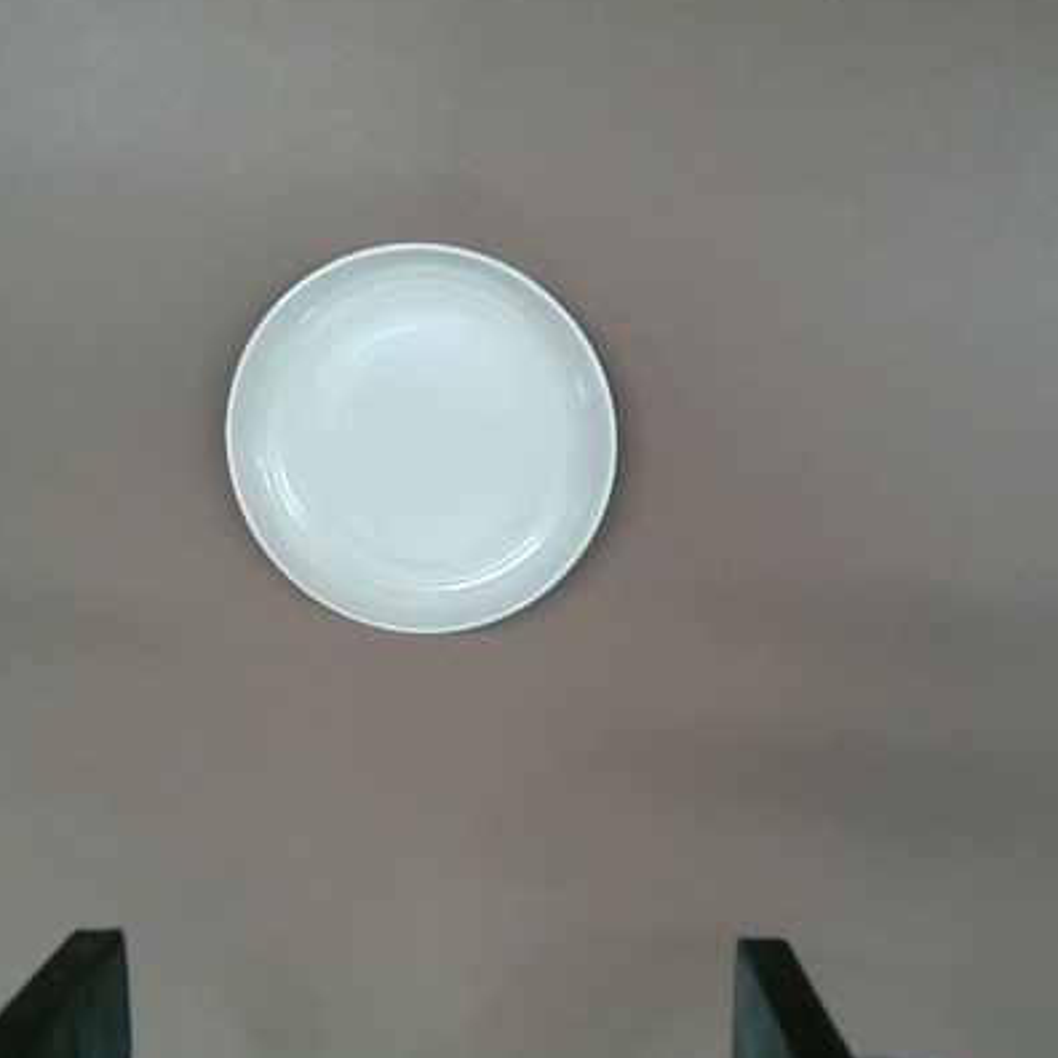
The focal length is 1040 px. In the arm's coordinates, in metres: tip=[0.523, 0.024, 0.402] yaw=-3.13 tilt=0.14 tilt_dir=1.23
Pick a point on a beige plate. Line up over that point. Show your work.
Beige plate: pixel (426, 436)
Going straight down, the gripper lands at: (518, 507)
Gap right in the picture ≈ -0.049 m
Gap up in the picture ≈ 0.038 m
Picture right, in the arm's axes = (cos(yaw), sin(yaw)) = (cos(-3.13), sin(-3.13)) = (-1.000, -0.012)
Picture up, in the arm's axes = (-sin(yaw), cos(yaw)) = (0.012, -1.000)
Move = gap right · picture right + gap up · picture up = -0.049 · (-1.000, -0.012) + 0.038 · (0.012, -1.000) = (0.049, -0.037) m
Goal = tip + move = (0.523, 0.024) + (0.049, -0.037) = (0.572, -0.013) m
Distance to move = √(0.049² + (-0.037)²) = 0.061 m
Lined up before moving (within 0.02 m)? 0.061 ≥ 0.02, so no
